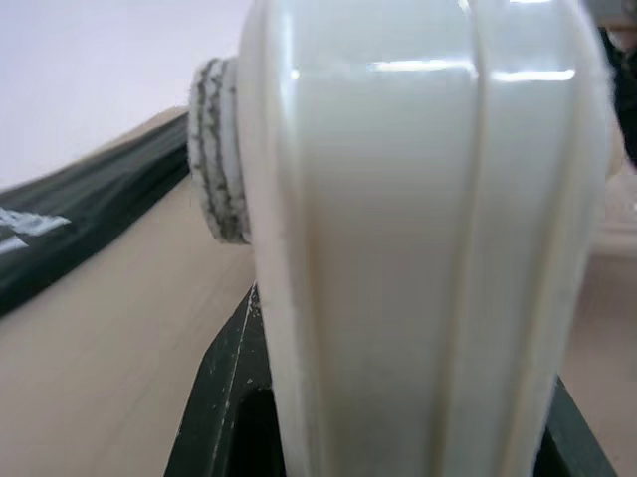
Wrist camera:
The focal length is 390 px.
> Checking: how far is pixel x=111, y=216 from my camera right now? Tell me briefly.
Maybe 44.1cm.
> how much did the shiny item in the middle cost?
i can't tell the price from the photo.
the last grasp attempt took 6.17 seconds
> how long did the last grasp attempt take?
it took 6.17 seconds.
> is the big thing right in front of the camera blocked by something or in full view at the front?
it's at the front with nothing covering it, though it runs past the edges of the photo.
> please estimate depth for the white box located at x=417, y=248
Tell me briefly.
Approximately 5.8cm.
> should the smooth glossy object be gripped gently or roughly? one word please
gently
